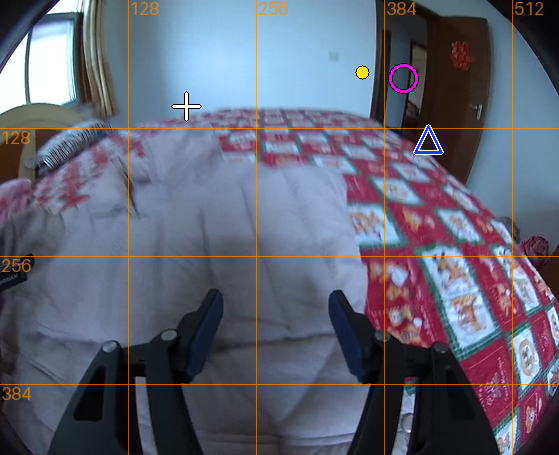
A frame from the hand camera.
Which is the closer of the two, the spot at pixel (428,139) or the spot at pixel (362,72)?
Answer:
The spot at pixel (362,72) is closest.
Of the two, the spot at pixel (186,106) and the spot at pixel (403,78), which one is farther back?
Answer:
The spot at pixel (403,78), I'd say.
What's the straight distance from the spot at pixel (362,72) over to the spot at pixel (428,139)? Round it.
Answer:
Best guess: 1.0 m.
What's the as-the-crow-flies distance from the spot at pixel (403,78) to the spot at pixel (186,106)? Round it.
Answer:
Just about 3.5 m.
